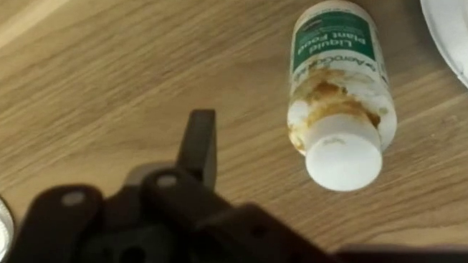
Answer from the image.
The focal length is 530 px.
How wide is the white plant food bottle seen at column 340, row 102, so I know how far to open the claw, in mm?
37 mm
Compute the depth of the white plant food bottle seen at column 340, row 102 in camera coordinates. Give it in mm.
192 mm
